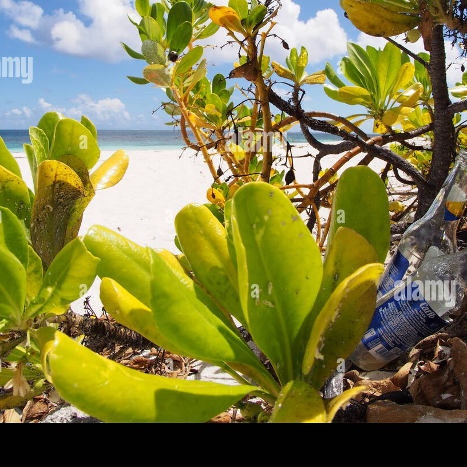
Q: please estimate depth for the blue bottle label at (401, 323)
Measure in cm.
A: approx. 43.3 cm
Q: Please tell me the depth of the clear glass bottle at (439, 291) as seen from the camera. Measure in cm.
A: approx. 44.6 cm
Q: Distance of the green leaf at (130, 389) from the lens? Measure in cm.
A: approx. 29.1 cm
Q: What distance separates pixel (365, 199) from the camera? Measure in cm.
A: approx. 39.0 cm
